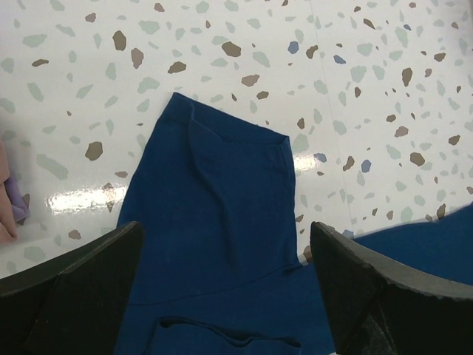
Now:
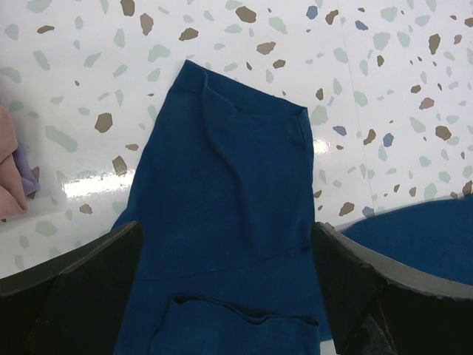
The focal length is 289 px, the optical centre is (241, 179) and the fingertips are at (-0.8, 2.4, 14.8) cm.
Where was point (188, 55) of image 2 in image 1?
[176, 87]
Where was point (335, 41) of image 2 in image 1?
[315, 74]
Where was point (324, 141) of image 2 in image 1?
[305, 168]
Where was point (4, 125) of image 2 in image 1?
out of view
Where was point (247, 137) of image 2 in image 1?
[232, 165]
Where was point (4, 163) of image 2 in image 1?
out of view
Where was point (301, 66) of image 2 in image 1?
[283, 97]
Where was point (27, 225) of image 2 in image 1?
[16, 251]
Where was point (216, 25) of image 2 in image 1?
[203, 59]
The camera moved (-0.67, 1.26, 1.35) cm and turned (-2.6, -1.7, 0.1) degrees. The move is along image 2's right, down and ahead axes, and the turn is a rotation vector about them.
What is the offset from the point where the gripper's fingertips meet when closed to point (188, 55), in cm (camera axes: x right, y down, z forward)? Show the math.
Match in image 1: (176, 87)
Lens distortion: small
Corrected for the turn = (176, 87) rotated by (2.6, 1.7, -0.1) degrees = (184, 73)
Parallax in y = 73 − 55 = 18 px
Pixels from centre = 73 − 179 = -106 px
Depth = (focal length × move down − pixels from centre × move ahead) ÷ parallax = (289 × 1.26 − (-106) × 1.35) ÷ 18 = (364.14 − (-143.1)) ÷ 18 = 507.24 ÷ 18 = 28.2 cm
Right of the camera = (x − centre x) × depth ÷ focal length = (188 − 241) × 28.2 ÷ 289 = -5.2 cm
Down from the camera = (y − centre y) × depth ÷ focal length = (55 − 179) × 28.2 ÷ 289 = -12.1 cm
From the fingertips = (right, down, depth) − fingertips = (-5.2, -12.1, 28.2) − (-0.8, 2.4, 14.8) = (-4.4, -14.5, 13.4) cm
Would the fingertips close on that exact spot? no
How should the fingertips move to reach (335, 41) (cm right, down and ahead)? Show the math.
Match in image 1: (315, 74)
Lens distortion: small
Corrected for the turn = (315, 74) rotated by (2.6, 1.7, -0.1) degrees = (325, 58)
Parallax in y = 58 − 41 = 17 px
Pixels from centre = 58 − 179 = -121 px
Depth = (focal length × move down − pixels from centre × move ahead) ÷ parallax = (289 × 1.26 − (-121) × 1.35) ÷ 17 = (364.14 − (-163.35)) ÷ 17 = 527.49 ÷ 17 = 31.0 cm
Right of the camera ≈ 10.3 cm
Down from the camera ≈ -15.0 cm
From the fingertips = (right, down, depth) − fingertips = (10.3, -15.0, 31.0) − (-0.8, 2.4, 14.8) = (11.1, -17.4, 16.2) cm
Would the fingertips close on that exact spot? no
